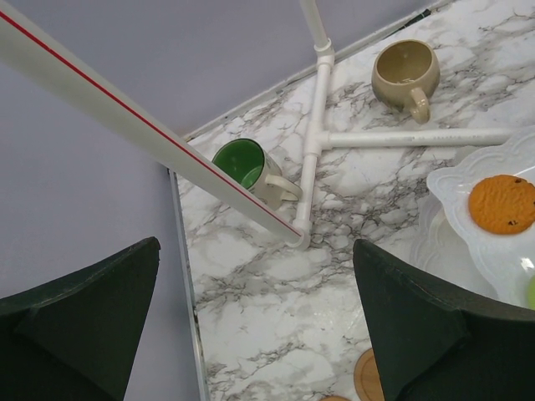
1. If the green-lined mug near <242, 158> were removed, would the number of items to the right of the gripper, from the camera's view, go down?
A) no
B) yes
A) no
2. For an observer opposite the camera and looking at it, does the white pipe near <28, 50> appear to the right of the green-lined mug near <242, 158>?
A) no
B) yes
B) yes
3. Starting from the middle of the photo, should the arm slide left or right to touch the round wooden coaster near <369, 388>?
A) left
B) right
B) right
